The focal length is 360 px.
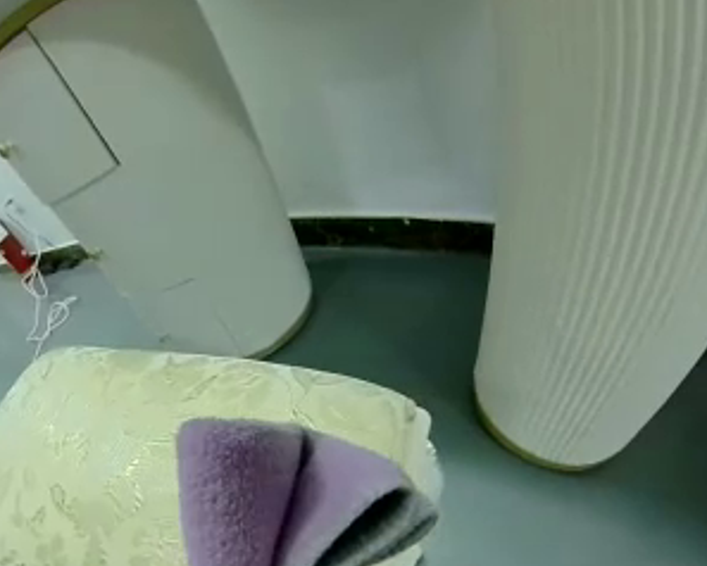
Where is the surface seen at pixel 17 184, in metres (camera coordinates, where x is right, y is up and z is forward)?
(-1.440, 0.592, 1.276)

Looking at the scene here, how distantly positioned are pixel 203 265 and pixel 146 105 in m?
0.26

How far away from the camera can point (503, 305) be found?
0.45m

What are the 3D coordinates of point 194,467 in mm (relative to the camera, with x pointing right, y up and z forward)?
(-40, -45, 76)

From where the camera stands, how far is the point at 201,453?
78 millimetres

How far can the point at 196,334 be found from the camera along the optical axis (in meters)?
0.67

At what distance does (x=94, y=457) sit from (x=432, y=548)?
0.48 meters

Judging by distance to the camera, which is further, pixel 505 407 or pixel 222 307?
pixel 222 307

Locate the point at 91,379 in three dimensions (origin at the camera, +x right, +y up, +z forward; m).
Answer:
(-0.186, -0.058, 0.208)

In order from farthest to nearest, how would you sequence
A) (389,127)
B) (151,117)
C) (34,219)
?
1. (34,219)
2. (389,127)
3. (151,117)

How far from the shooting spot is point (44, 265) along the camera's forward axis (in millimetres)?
1618

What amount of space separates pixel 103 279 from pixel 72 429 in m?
1.40

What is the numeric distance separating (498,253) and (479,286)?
1.351 ft

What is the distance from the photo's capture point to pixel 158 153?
1.590 ft

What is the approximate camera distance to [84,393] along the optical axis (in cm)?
19.9

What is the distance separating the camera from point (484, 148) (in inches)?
30.67

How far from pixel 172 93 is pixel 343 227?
59.3cm

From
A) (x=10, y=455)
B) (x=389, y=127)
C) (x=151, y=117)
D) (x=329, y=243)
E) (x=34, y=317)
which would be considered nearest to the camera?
(x=10, y=455)

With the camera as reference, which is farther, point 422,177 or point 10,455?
point 422,177

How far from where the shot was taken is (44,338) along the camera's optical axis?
1097 millimetres

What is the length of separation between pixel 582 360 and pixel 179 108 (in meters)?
0.58

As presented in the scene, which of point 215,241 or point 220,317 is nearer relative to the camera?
point 215,241

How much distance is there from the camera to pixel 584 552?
396mm
